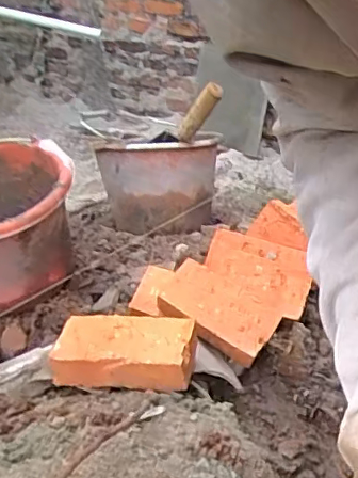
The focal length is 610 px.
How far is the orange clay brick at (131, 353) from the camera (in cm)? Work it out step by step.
Edge pixels: (49, 352), (193, 359)
Real size ≈ 16.8 cm
Apparent size = sqrt((193 - 49)^2 + (359 - 352)^2) = 144 px
Depth = focal length * real size / apparent size = 610 * 16.8 / 144 = 71.2 cm
